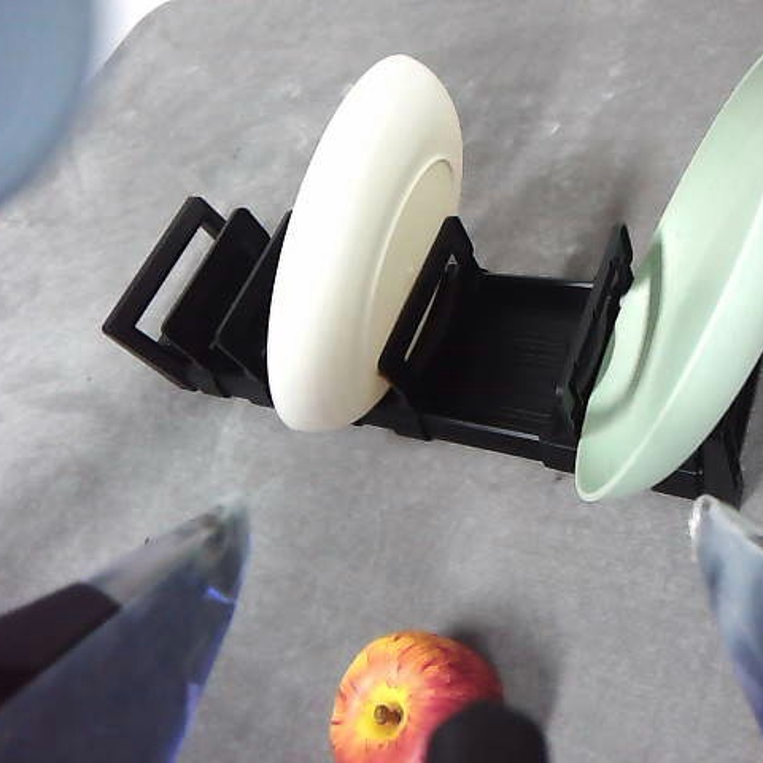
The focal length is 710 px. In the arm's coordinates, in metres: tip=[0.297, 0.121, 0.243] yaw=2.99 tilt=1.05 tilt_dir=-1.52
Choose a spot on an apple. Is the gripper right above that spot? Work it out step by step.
Apple: at (412, 698)
Going straight down, the gripper lands at: (644, 746)
Offset right in the image: about -0.084 m
Offset up in the image: about 0.011 m
Image right, in the arm's axes = (cos(yaw), sin(yaw)) = (cos(2.99), sin(2.99)) = (-0.989, 0.151)
Image up, in the arm's axes = (-sin(yaw), cos(yaw)) = (-0.151, -0.989)
Move = offset right * image right + offset up * image up = -0.084 * (-0.989, 0.151) + 0.011 * (-0.151, -0.989) = (0.081, -0.024) m
Target = tip + move = (0.297, 0.121) + (0.081, -0.024) = (0.378, 0.097) m
Length of the move = sqrt(0.081^2 + (-0.024)^2) = 0.084 m
Lined up (within 0.02 m)? 0.084 >= 0.02, so no
